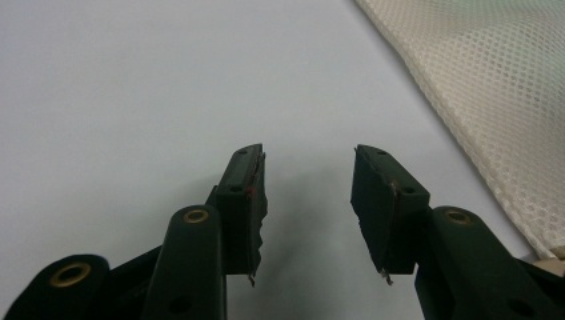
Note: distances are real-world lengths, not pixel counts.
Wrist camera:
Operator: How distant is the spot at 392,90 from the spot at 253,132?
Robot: 8.6 centimeters
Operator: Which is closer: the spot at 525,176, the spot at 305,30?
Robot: the spot at 525,176
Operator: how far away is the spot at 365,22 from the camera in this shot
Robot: 20.1 centimeters
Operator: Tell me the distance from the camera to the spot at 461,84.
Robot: 16.6 centimeters
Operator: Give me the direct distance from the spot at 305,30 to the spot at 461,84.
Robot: 10.2 centimeters
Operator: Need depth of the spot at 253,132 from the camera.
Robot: 15.2 centimeters
